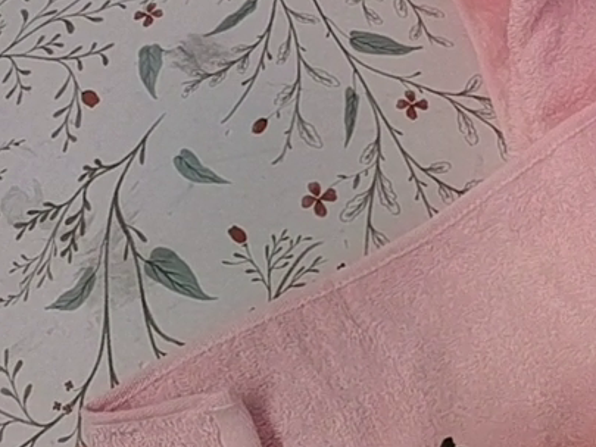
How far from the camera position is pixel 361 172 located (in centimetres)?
20.9

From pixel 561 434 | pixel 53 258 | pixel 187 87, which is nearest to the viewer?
pixel 561 434

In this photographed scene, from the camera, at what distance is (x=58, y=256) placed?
198 mm

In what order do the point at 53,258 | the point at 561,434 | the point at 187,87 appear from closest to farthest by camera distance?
the point at 561,434, the point at 53,258, the point at 187,87

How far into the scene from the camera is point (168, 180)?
0.682 feet

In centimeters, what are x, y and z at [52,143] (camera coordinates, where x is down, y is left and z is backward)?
(-3.7, 11.5, -21.4)

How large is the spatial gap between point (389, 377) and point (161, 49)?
0.181m

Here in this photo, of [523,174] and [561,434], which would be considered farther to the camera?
[523,174]

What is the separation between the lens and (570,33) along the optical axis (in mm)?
195

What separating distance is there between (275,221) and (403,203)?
0.175 feet

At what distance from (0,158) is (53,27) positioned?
0.256ft

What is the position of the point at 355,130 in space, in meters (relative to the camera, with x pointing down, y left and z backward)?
(-0.041, -0.025, -0.214)

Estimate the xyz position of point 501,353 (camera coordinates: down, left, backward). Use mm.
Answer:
(52, -81, -185)

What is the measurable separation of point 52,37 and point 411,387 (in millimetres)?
243

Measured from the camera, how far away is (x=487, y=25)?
231mm

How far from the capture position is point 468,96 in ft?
0.723

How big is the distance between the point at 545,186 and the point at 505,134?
31 mm

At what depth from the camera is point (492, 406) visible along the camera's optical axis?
0.179m

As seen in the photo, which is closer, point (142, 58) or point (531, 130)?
point (531, 130)

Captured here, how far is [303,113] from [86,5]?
139mm

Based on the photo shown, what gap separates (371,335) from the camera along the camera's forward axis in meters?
0.189

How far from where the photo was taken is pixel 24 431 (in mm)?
176

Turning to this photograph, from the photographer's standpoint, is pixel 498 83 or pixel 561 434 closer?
pixel 561 434
